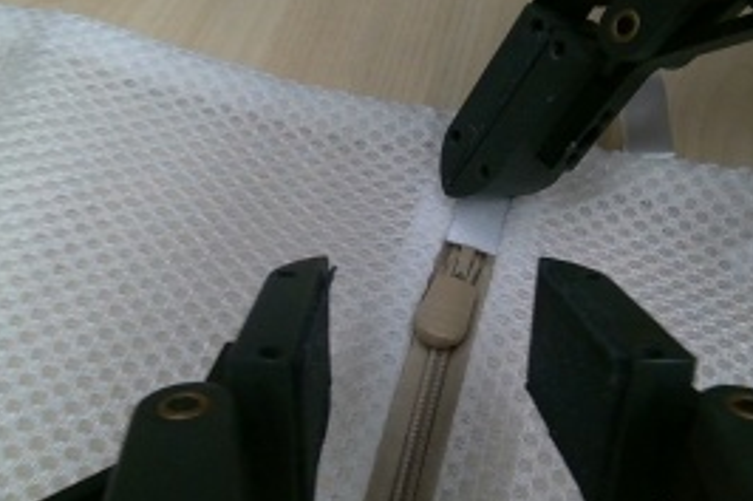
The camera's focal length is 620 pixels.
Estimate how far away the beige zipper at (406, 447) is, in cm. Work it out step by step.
Actual size ≈ 1.2 cm
Edge pixels: (380, 440), (440, 457)
Size in the image = √((440 − 380)² + (457 − 440)²) = 62 px
Distance from the camera = focal length × actual size ÷ size in the image = 620 × 1.2 ÷ 62 = 12.0 cm
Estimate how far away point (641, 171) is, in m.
0.143
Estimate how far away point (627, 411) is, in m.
0.068
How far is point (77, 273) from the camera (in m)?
0.125
